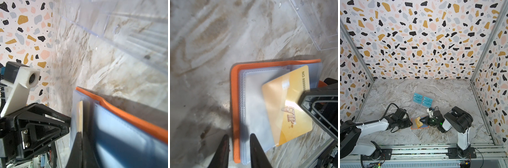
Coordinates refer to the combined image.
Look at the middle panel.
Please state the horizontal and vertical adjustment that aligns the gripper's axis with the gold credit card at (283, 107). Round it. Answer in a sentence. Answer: The offset is 2 inches to the right and 1 inch up.
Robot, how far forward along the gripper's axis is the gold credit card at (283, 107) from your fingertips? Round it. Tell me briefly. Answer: That'd be 1 inch.
